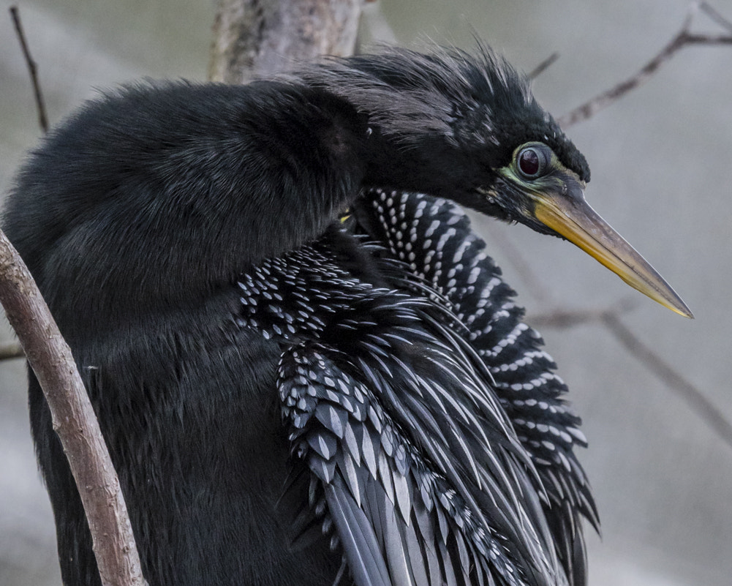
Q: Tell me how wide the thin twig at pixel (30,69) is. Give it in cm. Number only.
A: 0.4
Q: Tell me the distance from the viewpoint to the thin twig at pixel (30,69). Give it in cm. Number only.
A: 54.8
